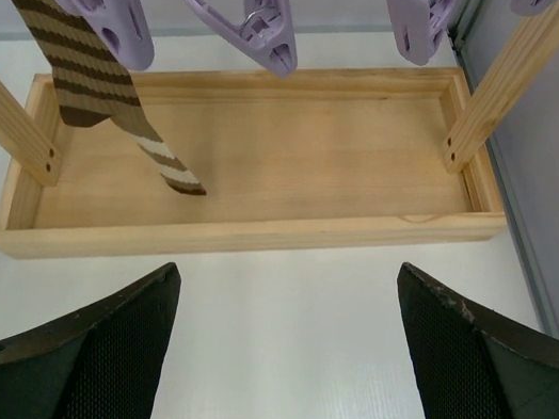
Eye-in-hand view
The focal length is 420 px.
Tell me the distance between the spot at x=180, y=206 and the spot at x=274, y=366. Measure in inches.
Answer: 8.7 in
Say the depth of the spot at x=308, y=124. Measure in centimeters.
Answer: 57.6 cm
